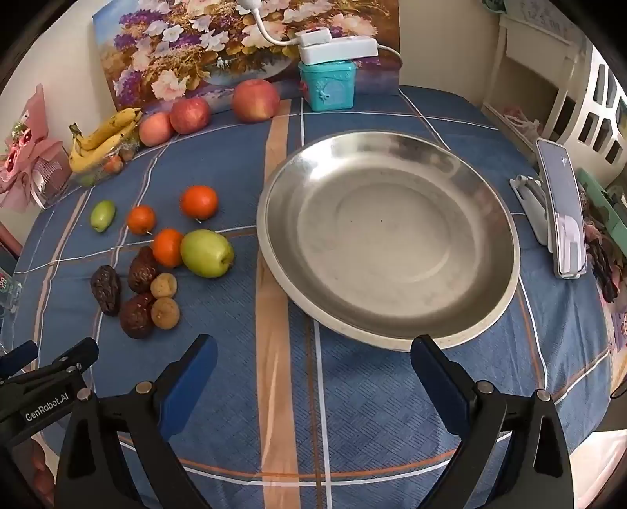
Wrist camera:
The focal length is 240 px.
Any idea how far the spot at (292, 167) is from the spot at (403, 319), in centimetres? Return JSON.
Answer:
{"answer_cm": 16.9}
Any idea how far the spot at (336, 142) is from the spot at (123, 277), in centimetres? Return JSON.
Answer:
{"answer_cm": 28.0}
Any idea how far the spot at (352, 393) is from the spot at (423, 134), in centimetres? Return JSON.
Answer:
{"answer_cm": 33.9}
